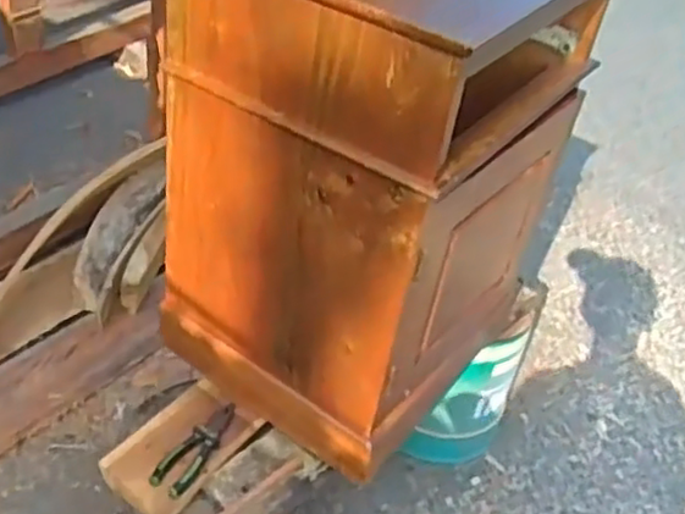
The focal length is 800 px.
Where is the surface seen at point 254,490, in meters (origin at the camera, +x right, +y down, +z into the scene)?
(-0.133, 0.346, 1.197)

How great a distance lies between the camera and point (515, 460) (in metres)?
1.826

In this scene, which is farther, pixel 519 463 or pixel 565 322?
pixel 565 322

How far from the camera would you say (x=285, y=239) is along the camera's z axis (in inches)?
42.16

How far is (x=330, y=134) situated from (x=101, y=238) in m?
1.207

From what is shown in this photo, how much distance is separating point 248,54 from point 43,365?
3.704 feet

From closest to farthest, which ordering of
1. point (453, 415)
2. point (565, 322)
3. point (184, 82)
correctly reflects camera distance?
point (184, 82)
point (453, 415)
point (565, 322)

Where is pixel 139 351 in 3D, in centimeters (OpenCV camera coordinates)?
(-48.2, 22.2, 186.6)

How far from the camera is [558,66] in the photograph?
3.982ft

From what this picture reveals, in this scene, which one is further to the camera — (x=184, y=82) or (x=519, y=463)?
(x=519, y=463)

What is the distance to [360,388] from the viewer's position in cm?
111.4

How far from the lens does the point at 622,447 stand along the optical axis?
1.935 meters

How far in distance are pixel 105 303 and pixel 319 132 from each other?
1123 millimetres

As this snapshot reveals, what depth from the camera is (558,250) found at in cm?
263.7

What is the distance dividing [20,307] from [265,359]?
2.977ft

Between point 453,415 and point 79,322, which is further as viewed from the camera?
point 79,322

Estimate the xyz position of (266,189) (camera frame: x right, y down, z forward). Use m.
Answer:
(-0.101, -0.089, 1.042)

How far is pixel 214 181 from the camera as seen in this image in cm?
109.1

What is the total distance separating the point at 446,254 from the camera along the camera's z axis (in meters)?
1.047

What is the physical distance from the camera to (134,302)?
1.910 meters

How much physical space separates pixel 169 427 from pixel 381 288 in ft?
1.430

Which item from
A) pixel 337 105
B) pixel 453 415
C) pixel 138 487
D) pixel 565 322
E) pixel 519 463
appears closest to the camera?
pixel 337 105

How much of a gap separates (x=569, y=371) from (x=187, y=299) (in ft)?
3.992
